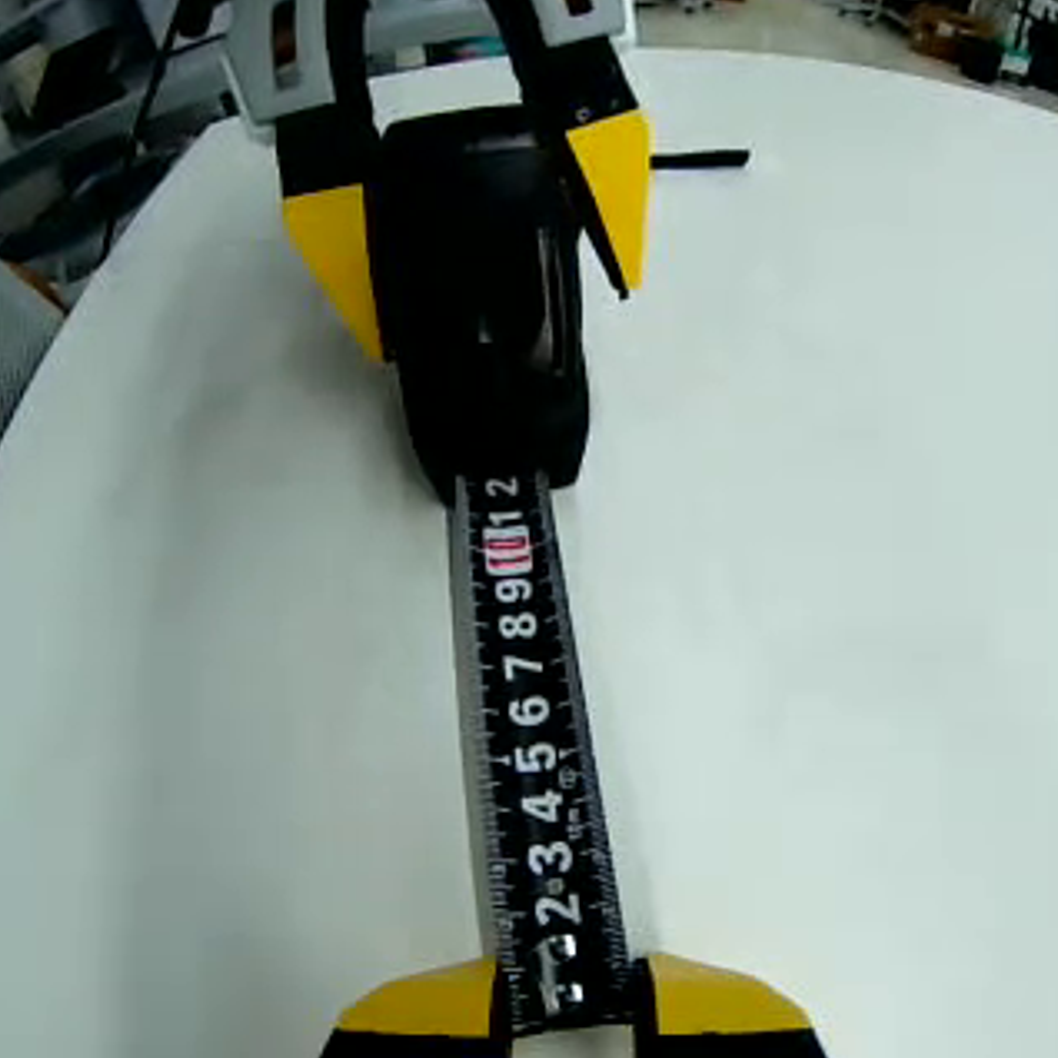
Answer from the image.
[request] Tell me how wide the black tape measure is. A rough figure will do.
[reply] 1 inch
[request] Find the depth of the black tape measure. A rough figure will do.
[reply] Approximately 5 inches.
